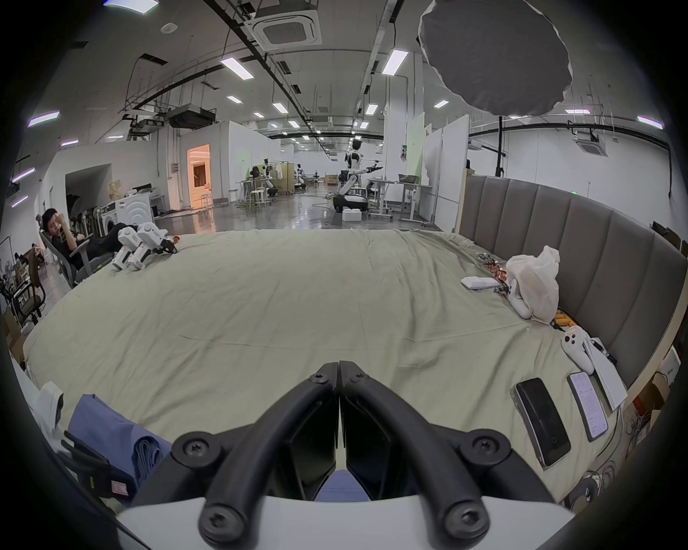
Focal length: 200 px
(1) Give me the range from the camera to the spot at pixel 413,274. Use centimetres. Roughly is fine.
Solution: 57 centimetres
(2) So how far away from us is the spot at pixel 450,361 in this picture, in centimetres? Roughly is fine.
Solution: 29 centimetres
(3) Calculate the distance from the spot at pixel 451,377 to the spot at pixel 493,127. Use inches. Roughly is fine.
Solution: 365 inches
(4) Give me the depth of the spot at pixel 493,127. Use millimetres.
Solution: 4958 millimetres
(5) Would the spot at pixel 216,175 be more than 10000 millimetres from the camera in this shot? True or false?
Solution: false
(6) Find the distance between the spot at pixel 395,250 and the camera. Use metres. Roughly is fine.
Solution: 0.75 metres
